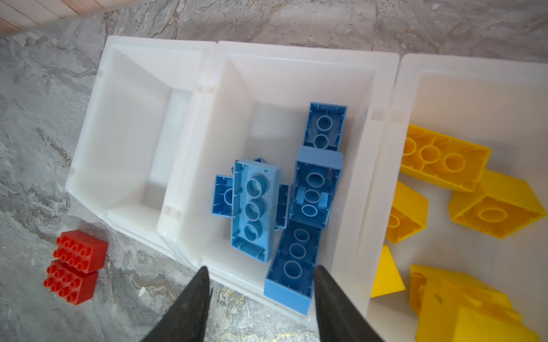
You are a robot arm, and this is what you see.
**Hey, quick one: is the red lego at (x=80, y=251) or the white bin at (x=193, y=106) closer to the gripper's fingertips?
[A] the white bin [B] the red lego**
[A] the white bin

**In terms of the image's left and right, which way does the white bin at (x=193, y=106) go to reach the blue lego at (x=326, y=115)?
[A] right [B] left**
[A] right

**With respect to the image's vertical axis, is the red lego at (x=80, y=251) displaced down or up from the blue lego at (x=326, y=115)?
[A] down [B] up**
[A] down

